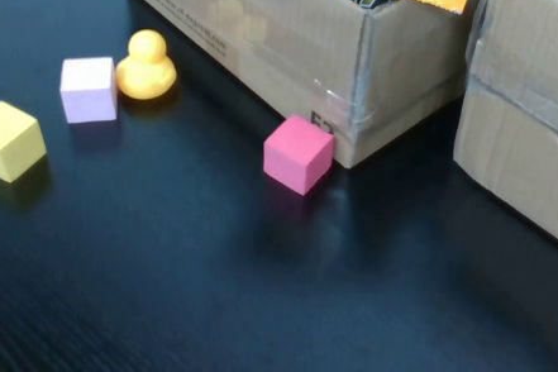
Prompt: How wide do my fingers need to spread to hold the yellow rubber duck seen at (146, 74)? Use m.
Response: 0.042 m

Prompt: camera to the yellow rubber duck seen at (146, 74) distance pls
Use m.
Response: 0.608 m

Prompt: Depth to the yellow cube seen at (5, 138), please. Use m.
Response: 0.531 m

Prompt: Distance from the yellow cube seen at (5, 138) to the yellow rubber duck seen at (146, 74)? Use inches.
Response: 4.6 in

